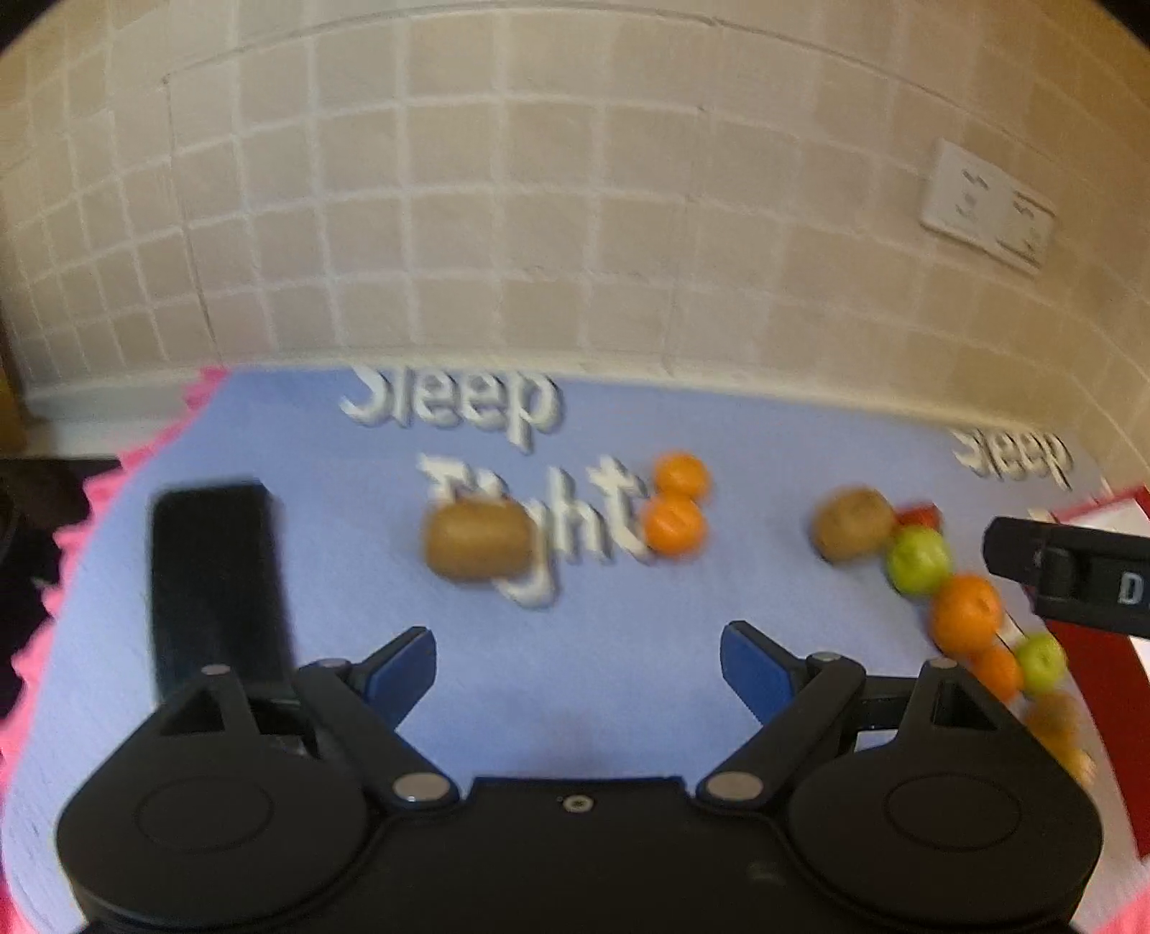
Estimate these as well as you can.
Q: Verify: width of the kiwi at <473, 537> > 10 centimetres? Reply YES or NO.
A: NO
Q: width check, the small orange at <673, 520> vs 2 centimetres: is it wider
Reply YES or NO.
A: YES
Q: How far does the camera sit from the kiwi at <473, 537> in centimeters?
A: 27.8
